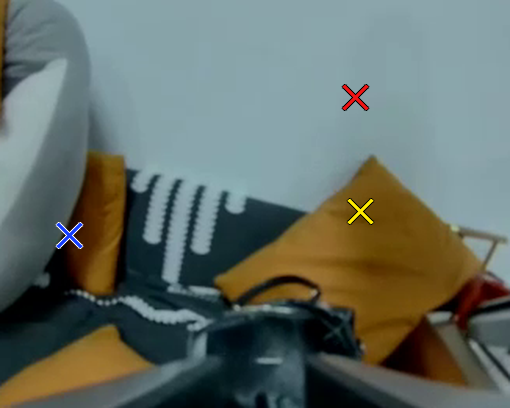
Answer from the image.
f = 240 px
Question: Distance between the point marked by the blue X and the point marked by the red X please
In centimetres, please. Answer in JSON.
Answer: {"result_cm": 76.1}

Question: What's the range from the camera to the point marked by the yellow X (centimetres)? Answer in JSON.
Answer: {"result_cm": 50.3}

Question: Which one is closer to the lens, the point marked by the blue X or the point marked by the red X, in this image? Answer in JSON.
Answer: {"result": "point marked by the blue X"}

